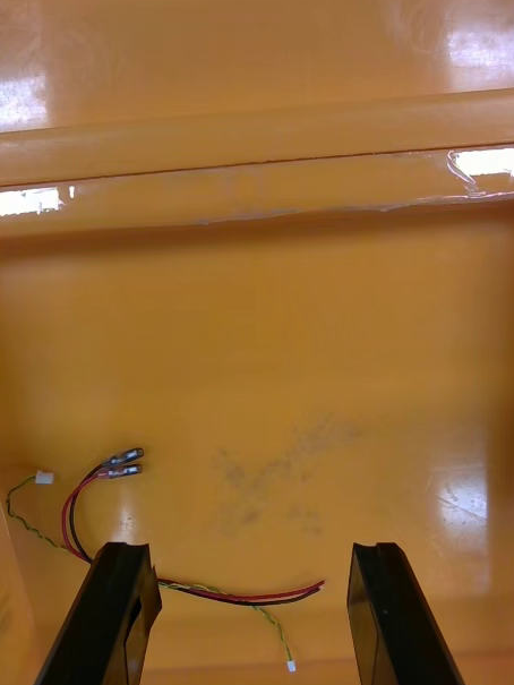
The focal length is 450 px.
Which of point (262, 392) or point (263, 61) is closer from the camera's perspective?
point (263, 61)

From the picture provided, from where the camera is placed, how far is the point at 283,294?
0.22 meters

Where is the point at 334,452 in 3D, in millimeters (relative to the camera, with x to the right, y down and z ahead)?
(42, 59, 241)

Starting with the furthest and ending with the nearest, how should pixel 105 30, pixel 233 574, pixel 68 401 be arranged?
1. pixel 233 574
2. pixel 68 401
3. pixel 105 30

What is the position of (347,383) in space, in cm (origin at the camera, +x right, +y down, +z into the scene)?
(4.6, 2.1, 23.1)

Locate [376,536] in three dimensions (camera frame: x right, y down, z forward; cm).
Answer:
(6.8, 11.1, 25.6)

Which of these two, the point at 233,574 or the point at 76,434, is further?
the point at 233,574

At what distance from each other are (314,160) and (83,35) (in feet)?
0.41

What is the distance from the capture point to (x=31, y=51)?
186 mm

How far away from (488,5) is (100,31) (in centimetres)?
16.3

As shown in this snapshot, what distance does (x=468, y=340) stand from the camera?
0.739ft

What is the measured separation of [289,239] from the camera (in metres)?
0.21

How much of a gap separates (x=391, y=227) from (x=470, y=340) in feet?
0.23

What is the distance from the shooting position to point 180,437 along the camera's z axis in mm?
238

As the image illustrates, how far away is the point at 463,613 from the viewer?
0.894ft

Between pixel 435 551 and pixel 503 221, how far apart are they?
18.7cm

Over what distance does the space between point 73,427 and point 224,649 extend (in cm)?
17.1

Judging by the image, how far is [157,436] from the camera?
0.24m

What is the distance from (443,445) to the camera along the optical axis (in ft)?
0.79

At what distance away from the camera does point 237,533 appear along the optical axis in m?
0.25

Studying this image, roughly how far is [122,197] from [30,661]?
28.5 cm

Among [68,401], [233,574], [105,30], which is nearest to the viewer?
[105,30]

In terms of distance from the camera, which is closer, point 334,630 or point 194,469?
point 194,469
